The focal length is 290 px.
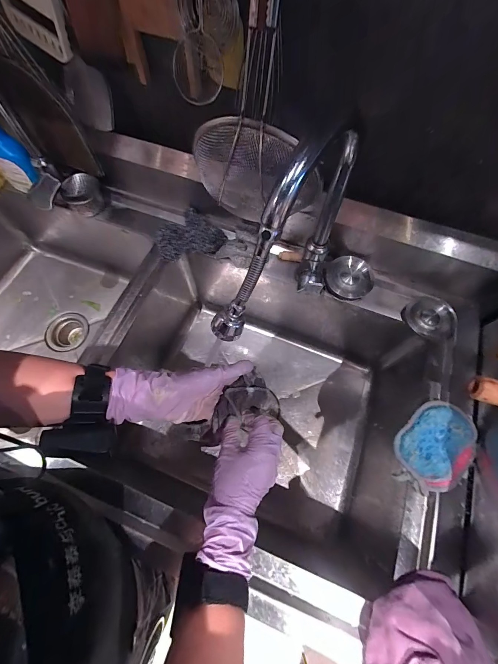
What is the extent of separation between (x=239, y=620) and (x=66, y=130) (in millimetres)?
721

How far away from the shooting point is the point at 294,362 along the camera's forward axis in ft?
2.455

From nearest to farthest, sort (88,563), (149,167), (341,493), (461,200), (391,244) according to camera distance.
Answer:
1. (88,563)
2. (461,200)
3. (391,244)
4. (149,167)
5. (341,493)

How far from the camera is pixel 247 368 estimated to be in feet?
1.310

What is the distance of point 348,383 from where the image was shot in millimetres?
727

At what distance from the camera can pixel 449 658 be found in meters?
0.305

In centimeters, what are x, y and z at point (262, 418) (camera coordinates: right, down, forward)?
(1.8, 11.2, 37.7)

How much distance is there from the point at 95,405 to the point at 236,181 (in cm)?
41.0

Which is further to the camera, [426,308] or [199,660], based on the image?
[426,308]

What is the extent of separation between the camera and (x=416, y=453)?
42.6 cm

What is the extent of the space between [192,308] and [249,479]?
52.1 centimetres

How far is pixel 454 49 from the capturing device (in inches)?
11.94

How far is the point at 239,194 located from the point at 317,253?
0.581ft

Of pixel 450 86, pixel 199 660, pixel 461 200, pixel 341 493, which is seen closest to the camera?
pixel 199 660

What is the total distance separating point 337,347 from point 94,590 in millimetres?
623

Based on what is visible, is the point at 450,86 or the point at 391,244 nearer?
the point at 450,86

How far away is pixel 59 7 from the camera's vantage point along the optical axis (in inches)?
13.34

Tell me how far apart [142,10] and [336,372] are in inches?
28.35

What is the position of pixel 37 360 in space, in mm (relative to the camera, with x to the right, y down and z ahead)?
(-228, 31, 311)

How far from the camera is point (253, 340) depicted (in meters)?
0.775

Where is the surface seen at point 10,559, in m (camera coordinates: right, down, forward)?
(-0.189, 0.180, 0.229)

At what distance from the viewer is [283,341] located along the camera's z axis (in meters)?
0.759

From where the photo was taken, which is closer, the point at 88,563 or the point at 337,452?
the point at 88,563
